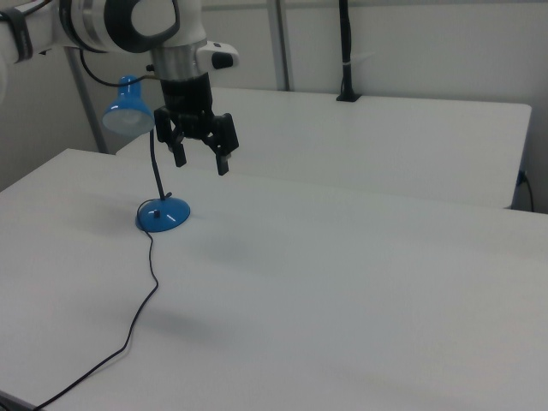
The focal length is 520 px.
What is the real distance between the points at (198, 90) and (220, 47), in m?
0.07
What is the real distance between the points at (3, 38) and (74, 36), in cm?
9.4
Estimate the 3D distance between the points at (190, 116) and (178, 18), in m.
0.16
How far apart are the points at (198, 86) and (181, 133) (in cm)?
9.9
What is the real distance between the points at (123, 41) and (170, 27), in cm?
6.9
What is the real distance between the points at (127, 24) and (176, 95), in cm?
15.2
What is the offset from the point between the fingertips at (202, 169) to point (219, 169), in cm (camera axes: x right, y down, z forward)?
3.3, 0.3, -3.7
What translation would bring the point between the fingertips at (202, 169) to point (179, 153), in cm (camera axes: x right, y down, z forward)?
-4.1, -2.7, 0.8
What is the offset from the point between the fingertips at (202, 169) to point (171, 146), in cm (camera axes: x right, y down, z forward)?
-5.2, -3.8, -0.6
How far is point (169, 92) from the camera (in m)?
0.79
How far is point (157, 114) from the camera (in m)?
0.86
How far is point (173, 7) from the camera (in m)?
0.70
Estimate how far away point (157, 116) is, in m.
0.87
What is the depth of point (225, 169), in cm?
85.4
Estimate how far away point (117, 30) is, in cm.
65.6
